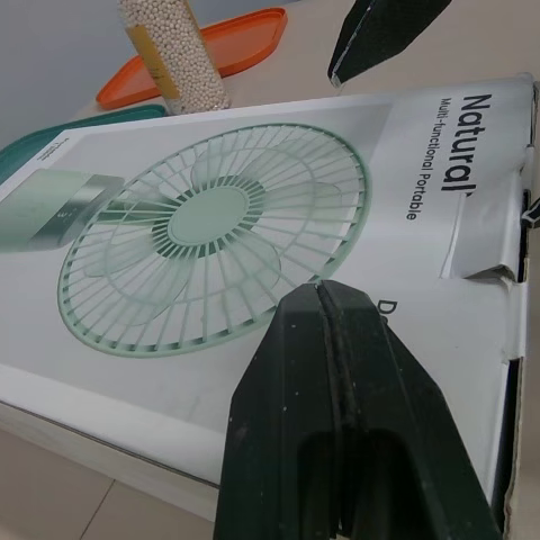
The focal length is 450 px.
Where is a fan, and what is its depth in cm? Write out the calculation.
Location: (250, 214)
Edges: (75, 333), (352, 149)
Span in pixels = sqrt((352 - 75)**2 + (333 - 149)**2) = 333 px
Physical span ~ 10.7 cm
Distance from the camera = focal length * physical span / span in pixels = 450 * 10.7 / 333 = 14.5 cm
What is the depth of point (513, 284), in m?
0.100
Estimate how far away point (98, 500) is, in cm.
19.0
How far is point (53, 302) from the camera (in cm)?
14.6
